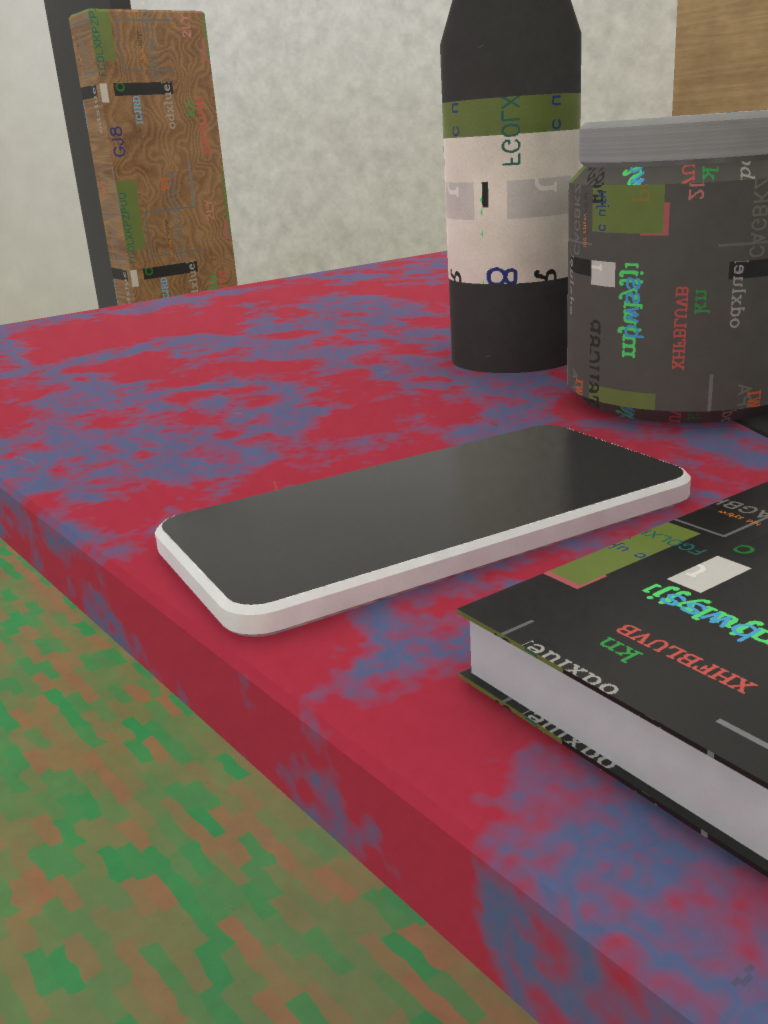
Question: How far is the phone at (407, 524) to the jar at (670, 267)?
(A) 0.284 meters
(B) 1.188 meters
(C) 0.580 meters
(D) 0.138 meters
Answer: D

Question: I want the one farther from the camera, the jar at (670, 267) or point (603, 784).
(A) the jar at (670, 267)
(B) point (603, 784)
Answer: A

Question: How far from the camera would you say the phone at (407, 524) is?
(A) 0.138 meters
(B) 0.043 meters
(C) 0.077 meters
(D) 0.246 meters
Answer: D

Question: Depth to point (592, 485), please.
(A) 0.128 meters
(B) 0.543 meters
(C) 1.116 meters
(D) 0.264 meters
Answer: D

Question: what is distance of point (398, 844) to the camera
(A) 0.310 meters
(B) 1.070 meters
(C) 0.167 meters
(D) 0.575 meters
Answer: C

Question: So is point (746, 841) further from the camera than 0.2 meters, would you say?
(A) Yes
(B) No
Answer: B

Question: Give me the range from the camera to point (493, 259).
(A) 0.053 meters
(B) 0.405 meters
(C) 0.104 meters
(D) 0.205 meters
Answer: B

